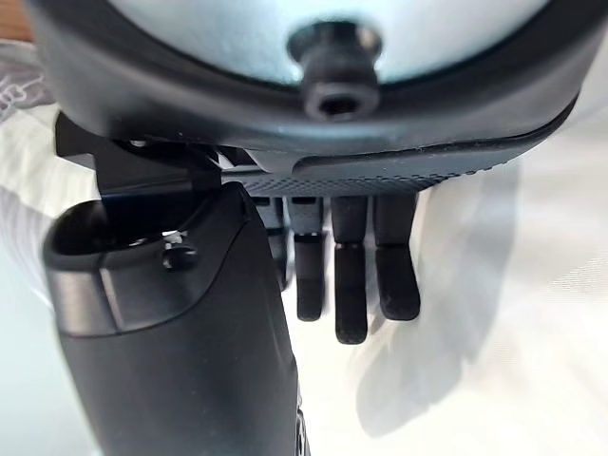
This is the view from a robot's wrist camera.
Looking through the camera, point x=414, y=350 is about 0.135 meters away.
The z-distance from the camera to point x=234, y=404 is 0.061 meters.
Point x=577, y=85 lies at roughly 0.054 meters from the camera.
